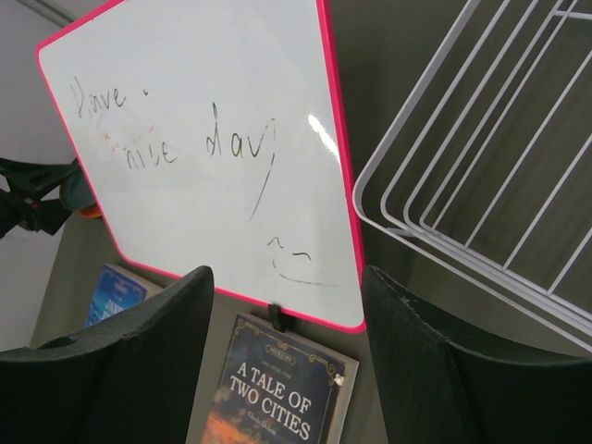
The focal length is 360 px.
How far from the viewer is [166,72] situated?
30.9cm

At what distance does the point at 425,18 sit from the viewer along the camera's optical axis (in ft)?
1.183

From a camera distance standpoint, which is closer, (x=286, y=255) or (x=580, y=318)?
(x=580, y=318)

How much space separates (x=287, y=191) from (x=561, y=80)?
228 mm

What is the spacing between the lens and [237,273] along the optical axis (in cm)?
37.3

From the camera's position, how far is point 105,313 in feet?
1.767

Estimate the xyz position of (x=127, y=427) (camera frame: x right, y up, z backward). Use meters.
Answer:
(-0.034, -0.041, -0.072)

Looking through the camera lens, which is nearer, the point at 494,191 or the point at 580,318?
the point at 580,318

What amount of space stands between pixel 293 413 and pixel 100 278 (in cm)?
39.7

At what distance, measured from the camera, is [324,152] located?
0.808 ft

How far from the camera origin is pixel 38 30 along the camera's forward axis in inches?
28.69

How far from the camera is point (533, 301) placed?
8.69 inches

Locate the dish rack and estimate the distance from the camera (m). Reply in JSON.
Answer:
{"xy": [481, 185], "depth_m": 0.295}

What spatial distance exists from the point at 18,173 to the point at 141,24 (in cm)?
36.4

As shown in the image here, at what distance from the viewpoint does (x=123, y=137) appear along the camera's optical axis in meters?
0.395

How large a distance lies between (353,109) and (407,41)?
8.5 centimetres

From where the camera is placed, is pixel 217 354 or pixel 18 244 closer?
pixel 217 354

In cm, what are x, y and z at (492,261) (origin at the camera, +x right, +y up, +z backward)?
(15.2, -2.8, -27.7)
